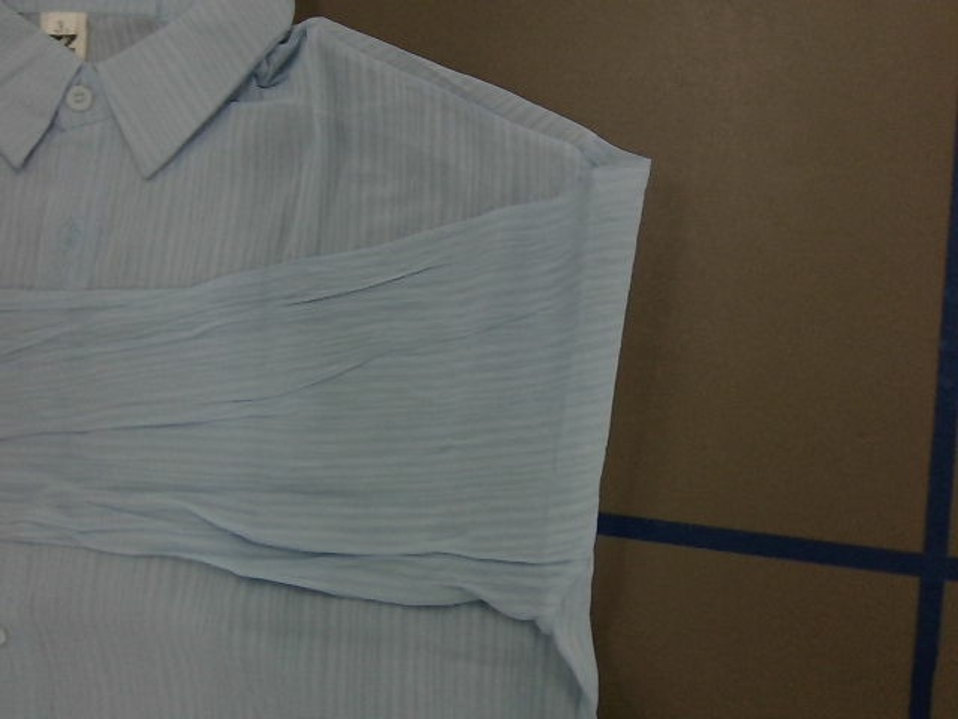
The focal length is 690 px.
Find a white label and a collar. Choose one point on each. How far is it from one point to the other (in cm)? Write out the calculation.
White label: pixel (65, 26), depth ≈ 34.2 cm
Collar: pixel (168, 83), depth ≈ 33.5 cm
Difference in the image plane ≈ 6.4 cm
Depth difference = 34.2 - 33.5 = 0.7 cm
Straight-line distance = sqrt(difference in the image plane^2 + depth difference^2) = sqrt(6.4^2 + 0.7^2) = 6.4 cm
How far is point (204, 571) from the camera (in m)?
0.30
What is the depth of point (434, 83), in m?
0.33
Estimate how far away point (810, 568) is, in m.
0.29
